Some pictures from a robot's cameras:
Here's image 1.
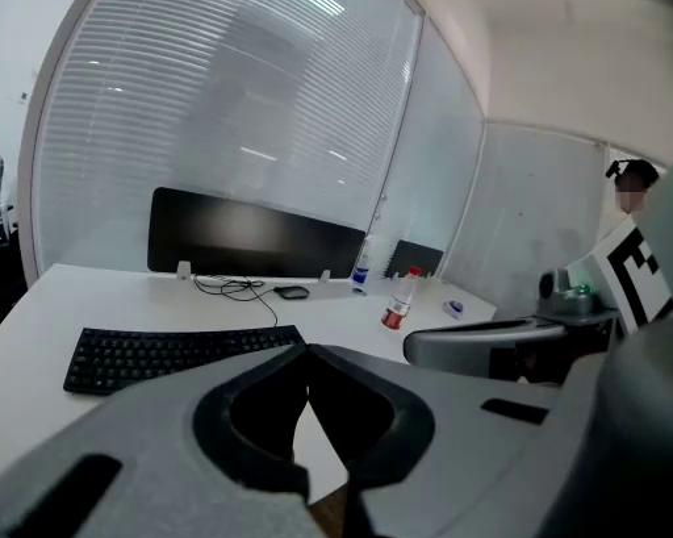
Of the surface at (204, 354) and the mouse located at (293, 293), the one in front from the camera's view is the surface at (204, 354).
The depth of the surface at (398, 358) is 532 mm.
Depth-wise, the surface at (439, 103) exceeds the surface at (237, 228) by 411 mm.
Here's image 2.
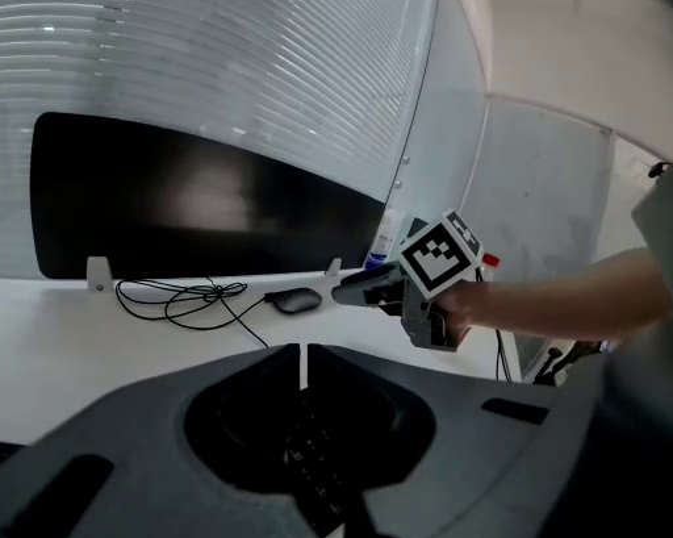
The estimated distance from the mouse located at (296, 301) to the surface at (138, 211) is 307 mm.
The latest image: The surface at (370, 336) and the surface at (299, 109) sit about 481 mm from each other.
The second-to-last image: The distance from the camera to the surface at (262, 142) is 499 mm.
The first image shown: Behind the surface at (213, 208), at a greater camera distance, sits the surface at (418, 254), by 919 mm.
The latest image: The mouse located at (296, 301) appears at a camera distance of 377 mm.
